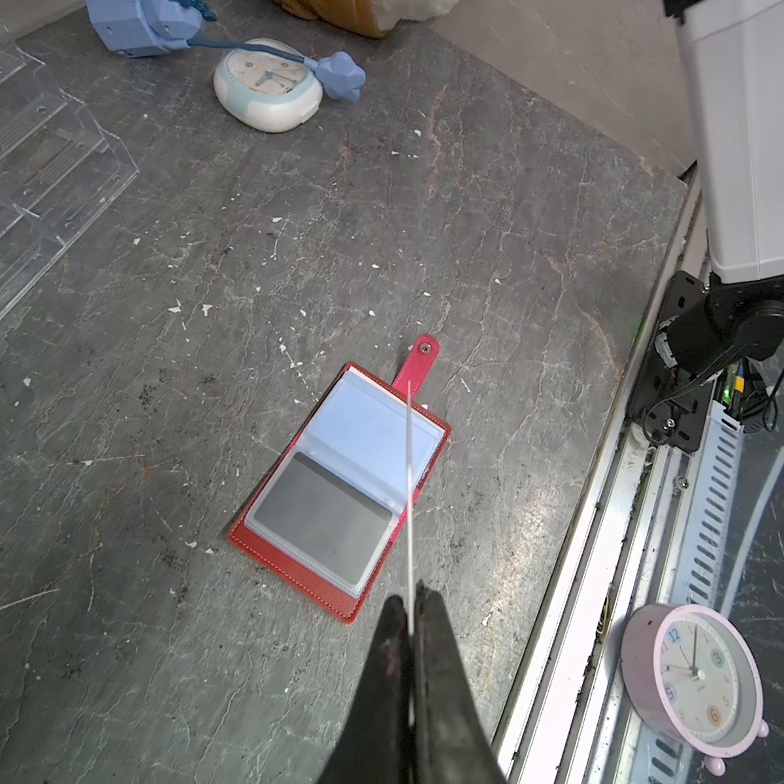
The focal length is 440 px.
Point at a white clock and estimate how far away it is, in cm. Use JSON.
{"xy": [687, 662], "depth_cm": 31.2}
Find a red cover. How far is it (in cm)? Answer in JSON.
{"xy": [321, 592], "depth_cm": 30.2}
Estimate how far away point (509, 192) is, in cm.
51.1
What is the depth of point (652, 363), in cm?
43.9
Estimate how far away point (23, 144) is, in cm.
40.5
